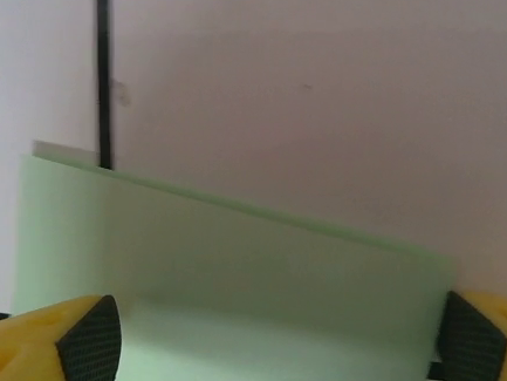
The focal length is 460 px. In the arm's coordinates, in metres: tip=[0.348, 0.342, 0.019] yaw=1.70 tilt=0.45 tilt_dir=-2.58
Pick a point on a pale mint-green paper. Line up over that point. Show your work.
Pale mint-green paper: pixel (262, 317)
Going straight down, the gripper lands at: (285, 304)
Gap right in the picture ≈ -0.005 m
Gap up in the picture ≈ -0.003 m
Picture right, in the arm's axes = (cos(yaw), sin(yaw)) = (cos(1.70), sin(1.70)) = (-0.129, 0.992)
Picture up, in the arm's axes = (-sin(yaw), cos(yaw)) = (-0.992, -0.129)
Move = gap right × picture right + gap up × picture up = -0.005 × (-0.129, 0.992) + (-0.003) × (-0.992, -0.129) = (0.004, -0.005) m
Target = tip + move = (0.348, 0.342) + (0.004, -0.005) = (0.352, 0.337) m
Distance to move = √(0.004² + (-0.005)²) = 0.006 m
Lined up before moving (within 0.02 m)? 0.006 < 0.02, so yes
